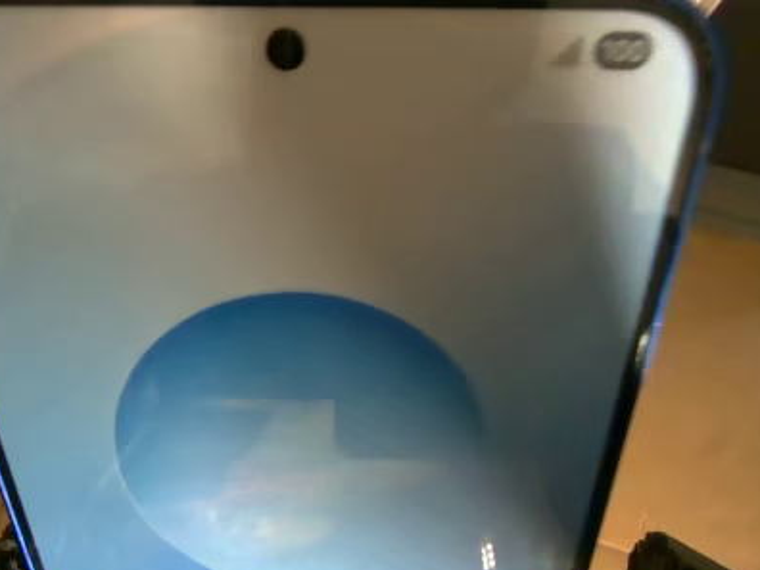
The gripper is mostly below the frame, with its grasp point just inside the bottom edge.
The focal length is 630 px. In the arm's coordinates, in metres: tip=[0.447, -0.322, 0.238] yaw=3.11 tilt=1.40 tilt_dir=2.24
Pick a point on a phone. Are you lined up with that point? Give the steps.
Phone: at (294, 221)
Going straight down, the gripper lands at: (342, 566)
Error right in the image ≈ 0.035 m, ignoring height (the point only appears left of the landing spot because of the viewpoint)
Error up in the image ≈ 0.041 m
Image right, in the arm's axes = (cos(yaw), sin(yaw)) = (cos(3.11), sin(3.11)) = (-1.000, 0.032)
Image up, in the arm's axes = (-sin(yaw), cos(yaw)) = (-0.032, -1.000)
Move = error right × image right + error up × image up = 0.035 × (-1.000, 0.032) + 0.041 × (-0.032, -1.000) = (-0.036, -0.040) m
Goal = tip + move = (0.447, -0.322) + (-0.036, -0.040) = (0.411, -0.362) m
Distance to move = √((-0.036)² + (-0.040)²) = 0.054 m
Lined up (within 0.02 m)? 0.054 ≥ 0.02, so no
